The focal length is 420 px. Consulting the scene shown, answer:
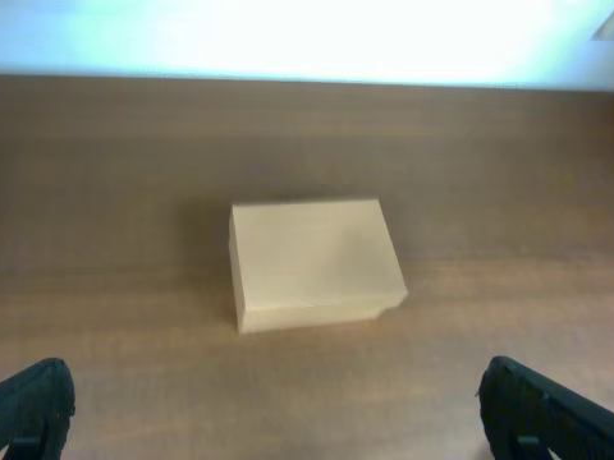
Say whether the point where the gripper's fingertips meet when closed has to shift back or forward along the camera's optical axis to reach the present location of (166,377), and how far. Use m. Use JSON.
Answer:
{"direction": "forward", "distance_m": 0.395}

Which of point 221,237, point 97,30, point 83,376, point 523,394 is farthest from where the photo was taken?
point 97,30

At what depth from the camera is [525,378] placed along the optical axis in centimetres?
8.2

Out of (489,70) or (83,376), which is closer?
(83,376)

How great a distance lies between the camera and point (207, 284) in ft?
1.84

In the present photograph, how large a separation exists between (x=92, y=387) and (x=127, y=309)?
0.10m

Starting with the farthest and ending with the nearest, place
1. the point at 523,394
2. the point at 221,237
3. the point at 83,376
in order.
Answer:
1. the point at 221,237
2. the point at 83,376
3. the point at 523,394

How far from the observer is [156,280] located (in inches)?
21.52

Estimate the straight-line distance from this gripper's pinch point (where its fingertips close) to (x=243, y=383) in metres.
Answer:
0.45

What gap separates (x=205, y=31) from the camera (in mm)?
687

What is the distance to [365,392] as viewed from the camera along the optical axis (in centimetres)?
53.4

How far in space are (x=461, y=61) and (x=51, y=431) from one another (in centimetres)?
93.0

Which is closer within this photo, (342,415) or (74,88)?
(342,415)

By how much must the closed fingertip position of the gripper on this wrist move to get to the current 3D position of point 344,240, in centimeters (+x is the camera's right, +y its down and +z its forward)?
(5.2, -2.0, 42.4)

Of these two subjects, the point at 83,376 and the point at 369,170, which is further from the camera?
the point at 369,170

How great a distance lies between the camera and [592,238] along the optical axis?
75.8 centimetres

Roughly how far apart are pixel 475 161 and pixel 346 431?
0.54 m

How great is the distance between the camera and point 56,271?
52.2 centimetres

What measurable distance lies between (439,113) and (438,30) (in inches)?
5.94

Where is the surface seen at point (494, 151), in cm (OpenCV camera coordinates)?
(35.7, -15.1, 81.6)

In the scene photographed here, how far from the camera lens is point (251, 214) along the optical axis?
0.51 meters

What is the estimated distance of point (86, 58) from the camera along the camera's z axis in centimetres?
68.6

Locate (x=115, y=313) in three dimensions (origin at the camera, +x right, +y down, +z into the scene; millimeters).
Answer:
(-244, 107, 513)

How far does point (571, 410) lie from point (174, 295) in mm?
523

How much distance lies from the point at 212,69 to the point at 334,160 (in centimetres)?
28.4

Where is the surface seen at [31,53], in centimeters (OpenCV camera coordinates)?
(-45.8, -29.5, 65.7)

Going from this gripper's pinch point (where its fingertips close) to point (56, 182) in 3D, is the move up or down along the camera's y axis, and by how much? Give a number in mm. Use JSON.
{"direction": "up", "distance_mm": 104}
